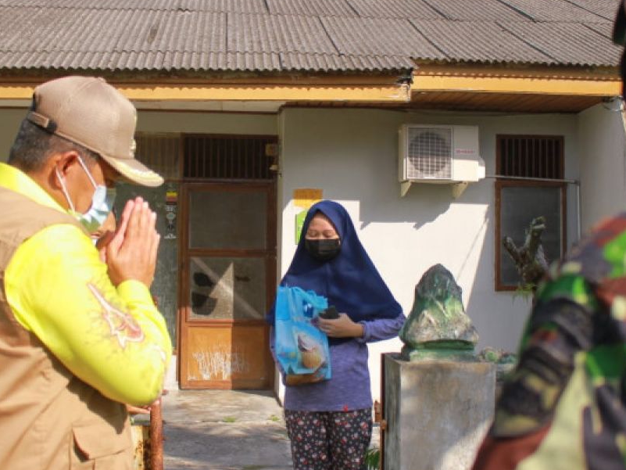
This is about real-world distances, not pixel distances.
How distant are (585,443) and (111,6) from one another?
9862 mm

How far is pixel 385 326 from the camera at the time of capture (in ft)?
13.5

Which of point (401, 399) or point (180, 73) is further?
point (180, 73)

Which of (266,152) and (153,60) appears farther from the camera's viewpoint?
(266,152)

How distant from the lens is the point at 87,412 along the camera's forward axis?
1919 millimetres

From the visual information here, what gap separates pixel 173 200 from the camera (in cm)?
877

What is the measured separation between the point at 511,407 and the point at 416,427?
3193 mm

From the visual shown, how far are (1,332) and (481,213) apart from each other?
7.07 metres

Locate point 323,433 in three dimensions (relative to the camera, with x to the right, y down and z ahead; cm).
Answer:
(5, 94, 397)

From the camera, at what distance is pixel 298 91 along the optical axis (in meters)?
7.13

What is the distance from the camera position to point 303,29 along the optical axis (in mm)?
8761

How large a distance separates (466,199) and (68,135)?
22.2 ft

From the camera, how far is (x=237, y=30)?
8.59 meters

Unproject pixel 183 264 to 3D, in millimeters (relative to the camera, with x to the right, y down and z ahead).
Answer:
(-1366, 312, 8814)

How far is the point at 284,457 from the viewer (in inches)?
263

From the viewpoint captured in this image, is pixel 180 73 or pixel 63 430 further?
pixel 180 73

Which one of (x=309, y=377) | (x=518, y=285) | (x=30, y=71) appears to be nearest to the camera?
(x=309, y=377)

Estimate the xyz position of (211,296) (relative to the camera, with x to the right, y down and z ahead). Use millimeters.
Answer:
(-1071, 651, 8832)

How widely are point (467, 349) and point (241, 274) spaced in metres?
5.10

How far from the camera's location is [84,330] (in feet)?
5.80

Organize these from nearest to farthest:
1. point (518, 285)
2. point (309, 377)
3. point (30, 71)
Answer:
point (309, 377), point (30, 71), point (518, 285)

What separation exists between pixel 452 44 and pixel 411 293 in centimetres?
245

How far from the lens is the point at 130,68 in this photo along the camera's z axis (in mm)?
6962
